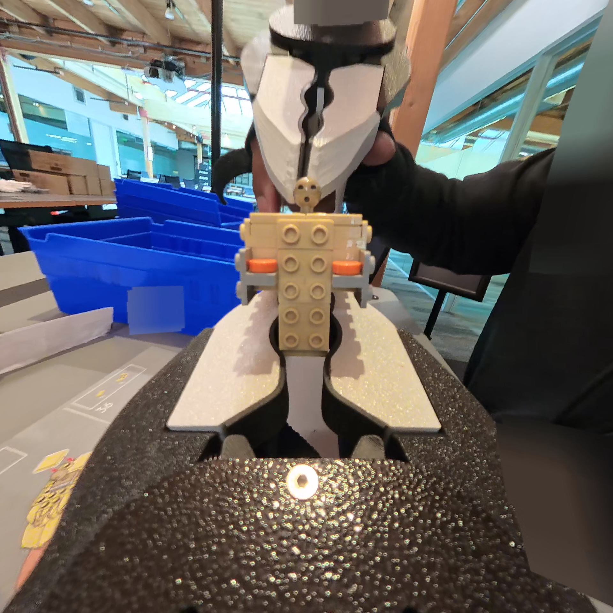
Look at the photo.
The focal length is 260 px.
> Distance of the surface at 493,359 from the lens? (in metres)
0.315
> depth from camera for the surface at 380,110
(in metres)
0.120
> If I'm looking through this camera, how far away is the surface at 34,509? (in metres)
0.137
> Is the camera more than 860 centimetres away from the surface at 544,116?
no
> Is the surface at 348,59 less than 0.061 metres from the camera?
no
